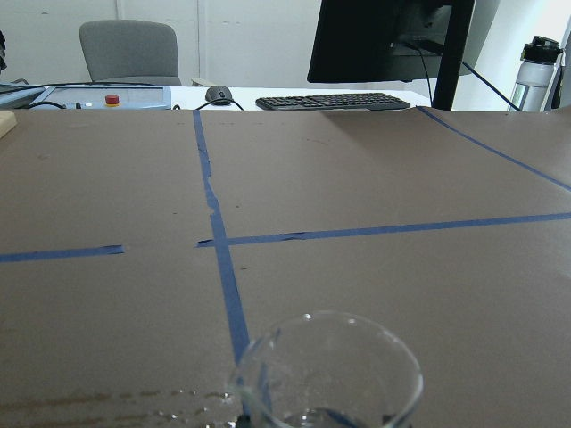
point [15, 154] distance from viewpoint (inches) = 17.7
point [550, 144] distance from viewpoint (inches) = 25.1
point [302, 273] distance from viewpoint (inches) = 11.6
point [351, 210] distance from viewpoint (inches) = 15.2
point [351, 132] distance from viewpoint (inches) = 24.3
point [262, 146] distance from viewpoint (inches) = 20.9
